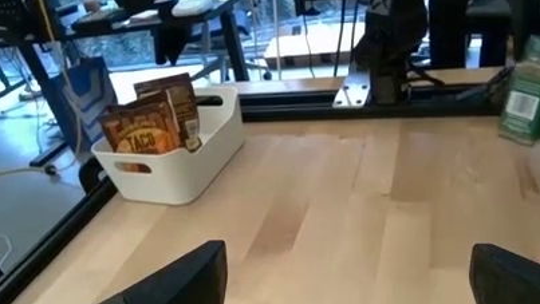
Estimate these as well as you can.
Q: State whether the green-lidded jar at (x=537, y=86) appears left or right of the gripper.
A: right
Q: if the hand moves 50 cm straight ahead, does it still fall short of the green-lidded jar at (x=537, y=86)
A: no
